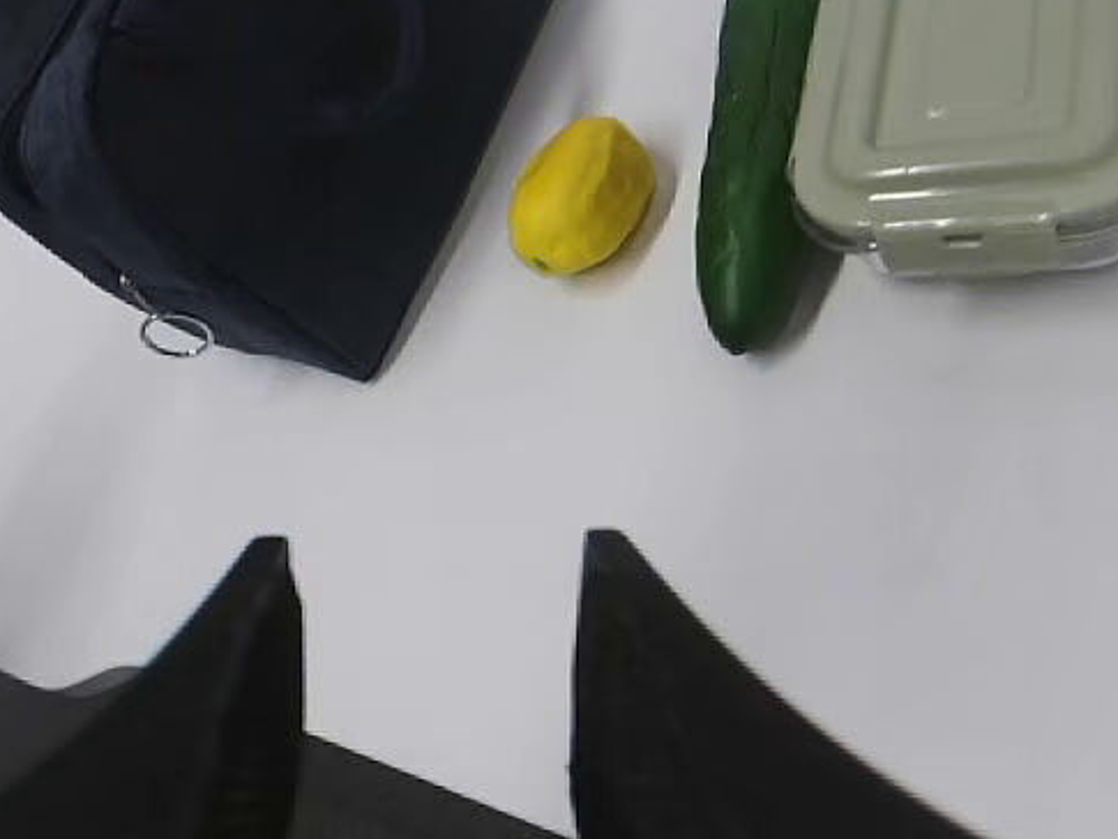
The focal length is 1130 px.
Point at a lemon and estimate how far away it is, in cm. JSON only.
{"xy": [584, 190], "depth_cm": 42.1}
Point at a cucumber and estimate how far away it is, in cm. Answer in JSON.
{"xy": [752, 252], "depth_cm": 37.6}
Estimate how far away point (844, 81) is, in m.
0.352
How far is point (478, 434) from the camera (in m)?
0.451
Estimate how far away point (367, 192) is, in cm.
45.7
